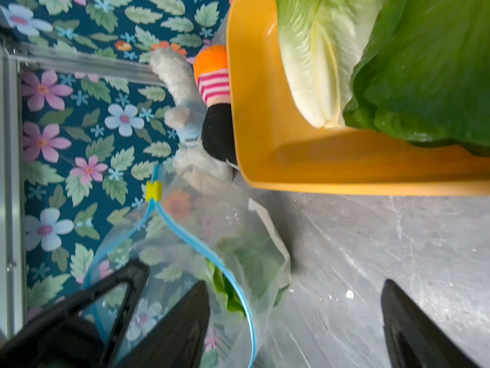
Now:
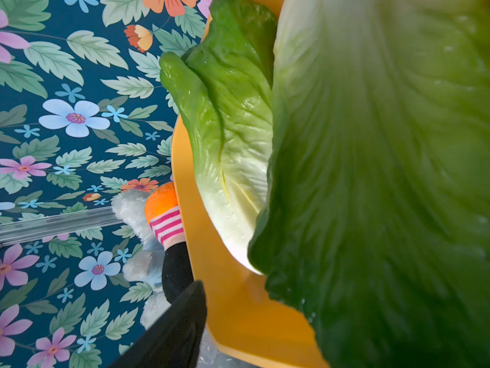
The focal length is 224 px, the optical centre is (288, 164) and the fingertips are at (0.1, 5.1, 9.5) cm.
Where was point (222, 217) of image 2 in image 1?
[295, 71]
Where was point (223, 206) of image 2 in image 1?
[299, 61]
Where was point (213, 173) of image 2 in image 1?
[298, 27]
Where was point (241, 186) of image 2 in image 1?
[330, 40]
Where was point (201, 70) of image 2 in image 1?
out of view
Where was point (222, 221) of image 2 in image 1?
[294, 74]
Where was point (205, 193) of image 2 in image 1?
[285, 45]
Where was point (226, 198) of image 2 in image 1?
[306, 52]
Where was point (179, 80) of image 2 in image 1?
out of view
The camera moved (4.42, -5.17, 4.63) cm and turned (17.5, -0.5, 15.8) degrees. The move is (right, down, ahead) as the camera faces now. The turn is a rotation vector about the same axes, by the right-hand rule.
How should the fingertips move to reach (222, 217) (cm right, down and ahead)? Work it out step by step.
Same point in image 1: (295, 71)
Lens distortion: small, but non-square pixels can throw off triangulation
Depth ≈ 15.3 cm
Right of the camera ≈ -4.5 cm
Down from the camera ≈ 3.4 cm
Offset = (right, down, depth) - fingertips = (-4.5, 3.4, 15.3) - (0.1, 5.1, 9.5) = (-4.6, -1.7, 5.8) cm
Between the fingers? no
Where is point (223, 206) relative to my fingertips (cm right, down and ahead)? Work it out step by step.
Same point in image 1: (299, 61)
Lens distortion: small, but non-square pixels can throw off triangulation
Depth ≈ 15.1 cm
Right of the camera ≈ -4.4 cm
Down from the camera ≈ 2.6 cm
Offset = (right, down, depth) - fingertips = (-4.4, 2.6, 15.1) - (0.1, 5.1, 9.5) = (-4.5, -2.5, 5.6) cm
Between the fingers? no
